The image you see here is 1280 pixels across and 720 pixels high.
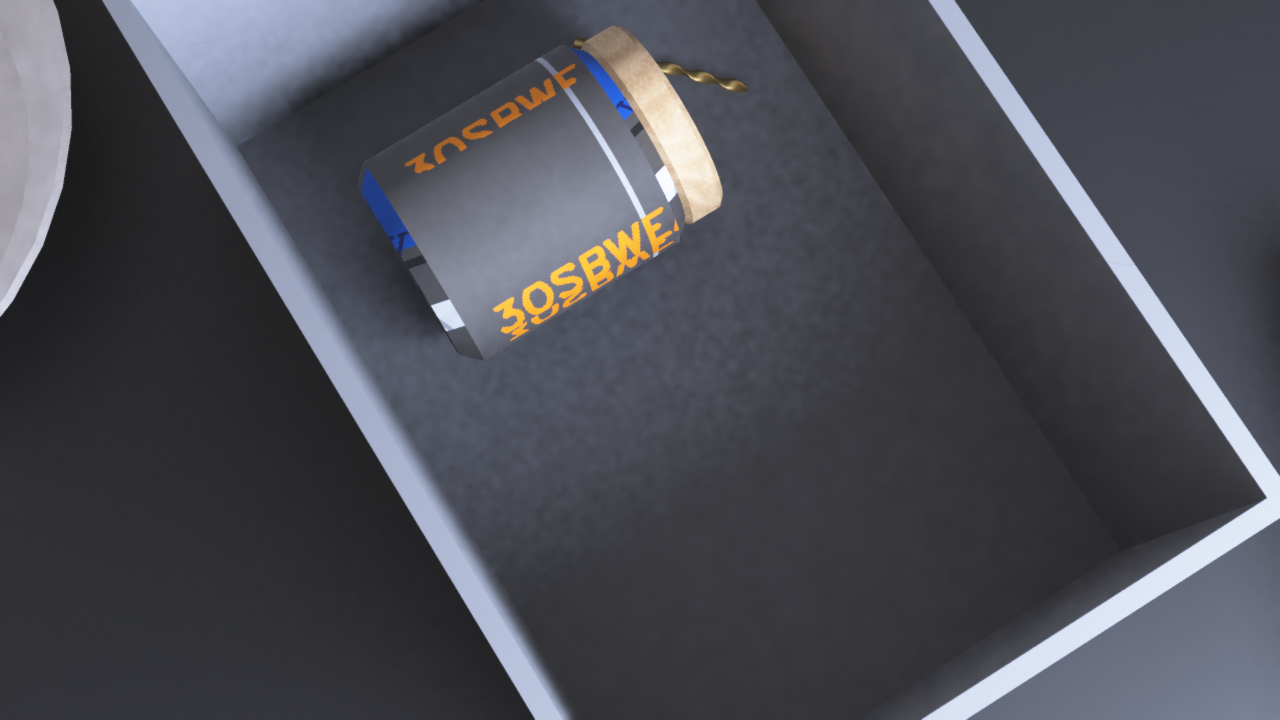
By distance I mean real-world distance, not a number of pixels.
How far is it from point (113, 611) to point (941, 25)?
0.350 metres

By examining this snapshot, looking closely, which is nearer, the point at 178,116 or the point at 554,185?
the point at 178,116

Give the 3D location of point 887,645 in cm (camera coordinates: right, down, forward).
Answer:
(8.5, 9.8, 68.8)

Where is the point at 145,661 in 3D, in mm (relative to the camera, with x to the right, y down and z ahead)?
(-171, 104, 691)

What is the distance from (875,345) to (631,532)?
0.355 ft

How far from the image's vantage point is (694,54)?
72.6cm

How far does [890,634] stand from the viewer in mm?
688

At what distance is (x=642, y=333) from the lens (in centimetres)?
70.7

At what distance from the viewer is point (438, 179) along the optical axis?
0.640 meters

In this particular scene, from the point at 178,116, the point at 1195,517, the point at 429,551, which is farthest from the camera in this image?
the point at 429,551

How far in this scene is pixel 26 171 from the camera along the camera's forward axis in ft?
2.356

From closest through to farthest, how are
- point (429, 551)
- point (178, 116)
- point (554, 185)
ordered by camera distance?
point (178, 116), point (554, 185), point (429, 551)

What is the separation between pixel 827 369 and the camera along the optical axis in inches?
27.75

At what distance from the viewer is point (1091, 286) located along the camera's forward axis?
0.563 metres

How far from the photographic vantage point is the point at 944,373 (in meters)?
0.704

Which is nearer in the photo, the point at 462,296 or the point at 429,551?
the point at 462,296

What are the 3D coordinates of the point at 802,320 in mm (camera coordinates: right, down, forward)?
(57, -14, 708)

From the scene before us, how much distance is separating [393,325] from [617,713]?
0.157 metres

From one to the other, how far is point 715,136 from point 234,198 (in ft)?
0.741

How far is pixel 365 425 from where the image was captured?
53.3cm

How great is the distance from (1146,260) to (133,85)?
0.370 metres

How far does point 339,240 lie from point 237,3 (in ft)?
0.394

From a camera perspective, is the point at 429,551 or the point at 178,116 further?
the point at 429,551
